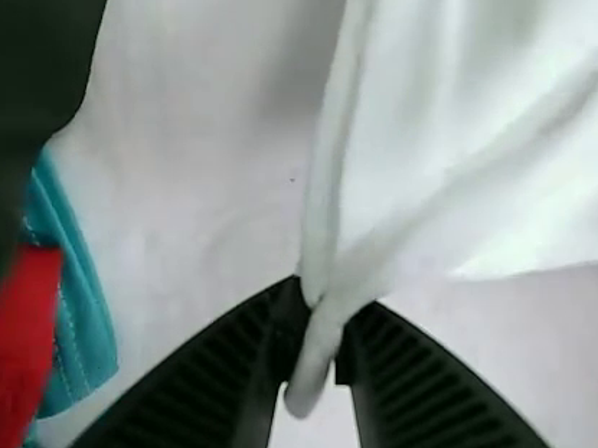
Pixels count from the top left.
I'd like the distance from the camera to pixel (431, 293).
Depth: 7.4 in.
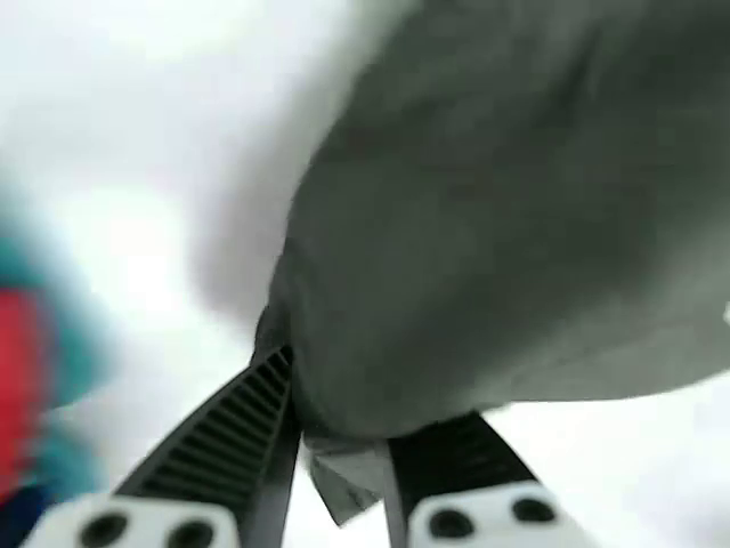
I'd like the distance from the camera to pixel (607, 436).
Depth: 8.6 in.
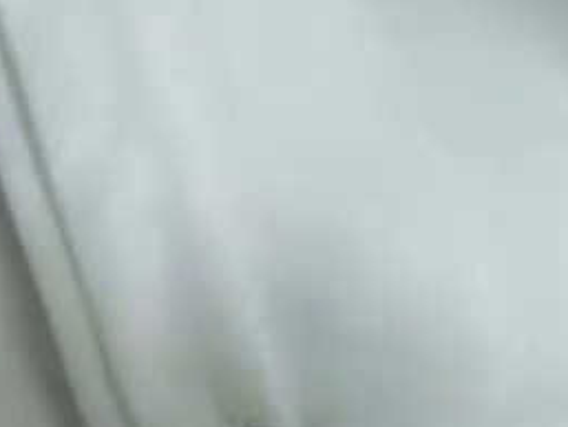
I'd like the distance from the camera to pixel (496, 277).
Depth: 4.9 in.
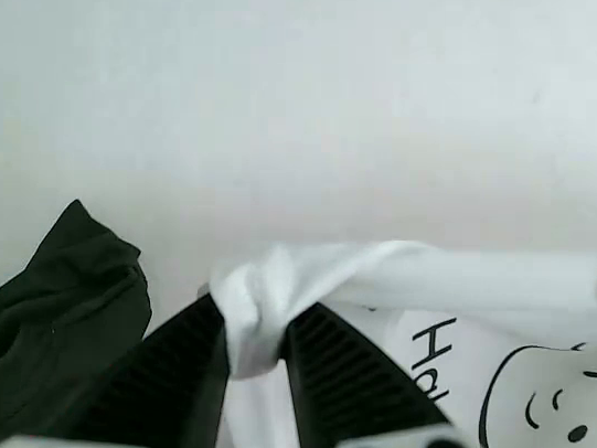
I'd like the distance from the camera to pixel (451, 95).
Depth: 11.8 in.
